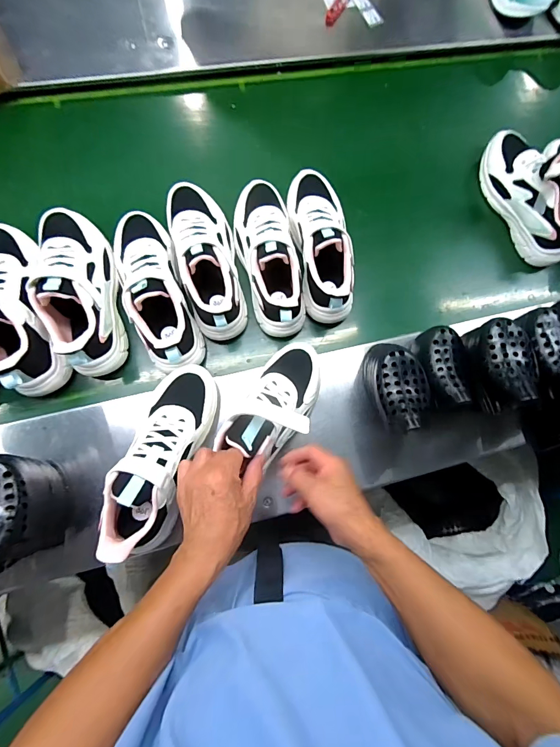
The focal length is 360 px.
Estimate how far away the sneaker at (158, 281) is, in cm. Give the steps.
Edges: (127, 213), (179, 367)
Physical size across the line of sight ~ 24.9 cm
Apparent size = sqrt((179 - 127)**2 + (367 - 213)**2) = 163 px
Distance = focal length * physical size / apparent size = 360 * 24.9 / 163 = 55.0 cm
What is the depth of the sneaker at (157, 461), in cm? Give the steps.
Edges: (193, 365), (115, 563)
Physical size across the line of sight ~ 29.7 cm
Apparent size = sqrt((193 - 115)**2 + (563 - 365)**2) = 213 px
Distance = focal length * physical size / apparent size = 360 * 29.7 / 213 = 50.2 cm
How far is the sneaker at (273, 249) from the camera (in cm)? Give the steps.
Edges: (250, 182), (290, 337)
Physical size across the line of sight ~ 26.1 cm
Apparent size = sqrt((290 - 250)**2 + (337 - 182)**2) = 160 px
Distance = focal length * physical size / apparent size = 360 * 26.1 / 160 = 58.7 cm
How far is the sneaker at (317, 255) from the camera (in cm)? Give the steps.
Edges: (308, 169), (336, 324)
Physical size across the line of sight ~ 26.1 cm
Apparent size = sqrt((336 - 308)**2 + (324 - 169)**2) = 158 px
Distance = focal length * physical size / apparent size = 360 * 26.1 / 158 = 59.5 cm
